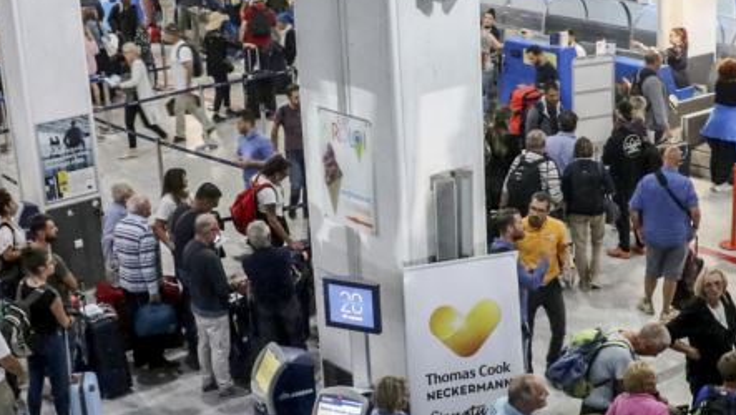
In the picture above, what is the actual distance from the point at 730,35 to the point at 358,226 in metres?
14.5

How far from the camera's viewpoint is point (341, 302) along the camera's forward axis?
845cm

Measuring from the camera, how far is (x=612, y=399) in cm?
756

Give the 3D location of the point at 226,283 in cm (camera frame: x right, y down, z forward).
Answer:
(-96, 52, 1004)

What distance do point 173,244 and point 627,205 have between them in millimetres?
4472

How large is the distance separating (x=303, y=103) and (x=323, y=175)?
46 cm

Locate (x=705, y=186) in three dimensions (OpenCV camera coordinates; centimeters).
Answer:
(359, -23, 1523)

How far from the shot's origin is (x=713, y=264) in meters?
12.8

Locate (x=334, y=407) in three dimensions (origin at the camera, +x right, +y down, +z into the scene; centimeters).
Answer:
(-18, 107, 774)

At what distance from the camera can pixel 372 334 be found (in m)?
8.70

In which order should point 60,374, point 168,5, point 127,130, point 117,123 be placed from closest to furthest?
point 60,374
point 127,130
point 117,123
point 168,5

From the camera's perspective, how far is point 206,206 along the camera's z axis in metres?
10.2

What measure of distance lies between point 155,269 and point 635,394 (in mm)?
4747

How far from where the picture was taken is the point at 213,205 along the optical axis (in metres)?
10.2

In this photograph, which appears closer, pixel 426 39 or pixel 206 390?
pixel 426 39

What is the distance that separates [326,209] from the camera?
9.04m

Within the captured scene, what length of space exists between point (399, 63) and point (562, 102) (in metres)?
7.99

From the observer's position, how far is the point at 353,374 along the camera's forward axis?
906 centimetres

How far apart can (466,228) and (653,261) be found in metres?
2.82

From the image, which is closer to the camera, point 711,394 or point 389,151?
point 711,394

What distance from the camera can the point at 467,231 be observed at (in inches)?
342

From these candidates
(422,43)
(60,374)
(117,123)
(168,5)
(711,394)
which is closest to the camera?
(711,394)
